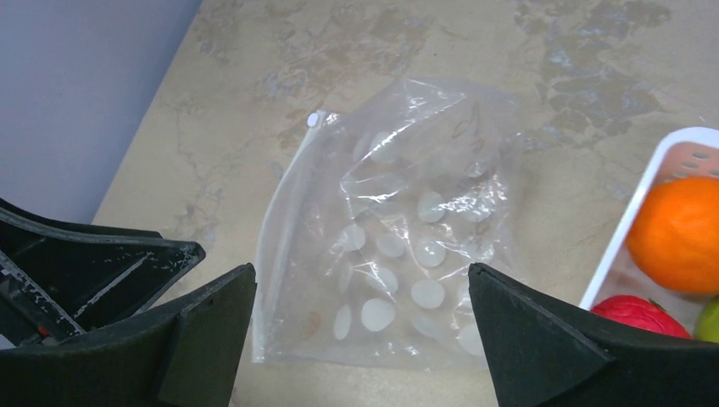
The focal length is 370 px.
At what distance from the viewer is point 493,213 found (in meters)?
0.334

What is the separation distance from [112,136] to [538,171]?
1.957 feet

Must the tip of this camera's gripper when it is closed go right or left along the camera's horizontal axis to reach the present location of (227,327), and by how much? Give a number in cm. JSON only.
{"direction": "left", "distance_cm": 4.2}

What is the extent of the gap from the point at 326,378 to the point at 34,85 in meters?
0.514

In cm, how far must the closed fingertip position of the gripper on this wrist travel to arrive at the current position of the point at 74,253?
15.9

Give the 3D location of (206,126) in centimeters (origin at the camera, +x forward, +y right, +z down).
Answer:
(50.7, -22.1, -11.3)

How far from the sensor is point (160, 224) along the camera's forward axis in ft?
1.640

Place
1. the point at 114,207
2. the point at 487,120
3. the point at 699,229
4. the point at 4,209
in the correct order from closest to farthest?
1. the point at 4,209
2. the point at 699,229
3. the point at 487,120
4. the point at 114,207

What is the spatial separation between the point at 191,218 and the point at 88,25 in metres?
0.298

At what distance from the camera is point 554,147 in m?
0.326

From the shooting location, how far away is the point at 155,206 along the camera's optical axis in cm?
51.2

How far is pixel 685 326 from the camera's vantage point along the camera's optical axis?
0.858ft

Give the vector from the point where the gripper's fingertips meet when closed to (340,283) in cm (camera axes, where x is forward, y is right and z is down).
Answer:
(22.9, -2.5, 5.1)

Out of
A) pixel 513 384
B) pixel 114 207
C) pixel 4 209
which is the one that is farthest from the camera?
pixel 114 207

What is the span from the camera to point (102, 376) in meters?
0.061

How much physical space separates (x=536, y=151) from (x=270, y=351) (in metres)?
0.333

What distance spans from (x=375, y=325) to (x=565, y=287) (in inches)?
6.73

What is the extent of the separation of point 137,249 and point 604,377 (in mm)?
232

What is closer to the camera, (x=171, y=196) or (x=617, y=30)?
(x=617, y=30)

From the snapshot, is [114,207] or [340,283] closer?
[340,283]

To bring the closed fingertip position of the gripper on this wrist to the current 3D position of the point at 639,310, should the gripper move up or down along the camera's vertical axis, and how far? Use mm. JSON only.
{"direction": "down", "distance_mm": 39}

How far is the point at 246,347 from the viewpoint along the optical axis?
40.7 centimetres

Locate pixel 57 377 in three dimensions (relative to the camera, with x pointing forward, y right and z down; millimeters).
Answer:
(53, -45, 25)

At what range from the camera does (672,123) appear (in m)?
0.295

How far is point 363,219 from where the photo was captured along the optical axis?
38.3cm

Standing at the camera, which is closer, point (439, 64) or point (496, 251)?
point (496, 251)

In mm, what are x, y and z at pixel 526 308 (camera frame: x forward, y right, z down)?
(97, 42, 26)
